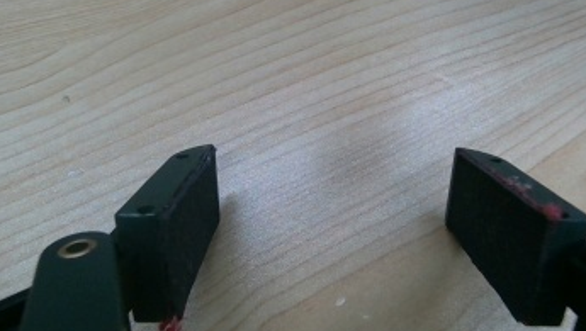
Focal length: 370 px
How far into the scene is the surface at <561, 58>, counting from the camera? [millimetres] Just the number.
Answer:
136
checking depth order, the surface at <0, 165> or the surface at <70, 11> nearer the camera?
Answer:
surface at <0, 165>
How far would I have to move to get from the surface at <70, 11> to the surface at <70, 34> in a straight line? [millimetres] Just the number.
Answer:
14
